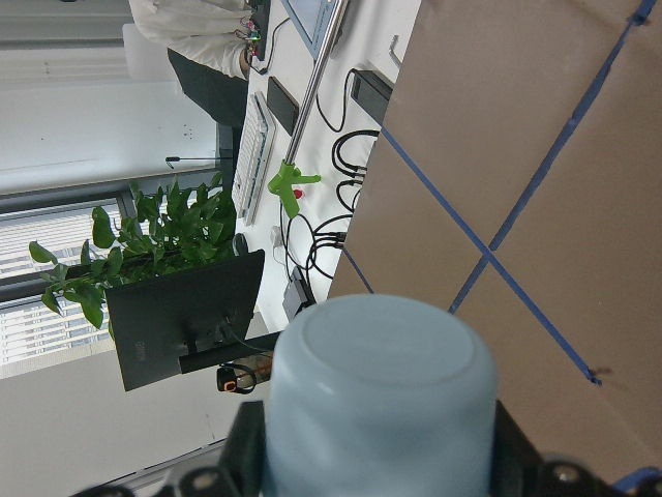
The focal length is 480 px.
- is the surface at 431,39 further away than 10 inches from cam
Return a boolean.
- true
- is the surface at 392,349 further away than 8 inches from cam
Return a boolean.
- false
- is the surface at 525,297 further away than 11 inches from cam
Return a boolean.
- true
- is the surface at 291,71 further away than 30 inches from cam
Return a boolean.
- true
- is the surface at 519,81 further away than 7.6 inches from cam
Return a boolean.
- true
- is the surface at 501,474 further away than 2 inches from cam
Return a boolean.
- true
- Could you check if the surface at 607,204 is closer to the camera than 25 inches? Return a boolean.
- true
- Checking: how far is the surface at 291,71 from the surface at 607,204? Tell me briefly.
- Around 31.6 inches.
